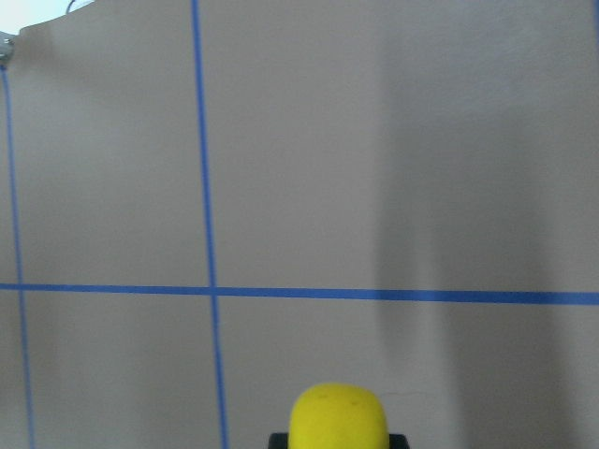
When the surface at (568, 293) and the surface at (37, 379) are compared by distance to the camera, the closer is the surface at (568, 293).
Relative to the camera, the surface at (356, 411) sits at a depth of 0.130 m.
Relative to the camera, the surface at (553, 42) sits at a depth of 0.340 m.
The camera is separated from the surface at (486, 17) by 0.363 m.
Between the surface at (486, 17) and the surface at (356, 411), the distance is 0.357 m.
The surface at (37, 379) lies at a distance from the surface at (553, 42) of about 0.820 m.
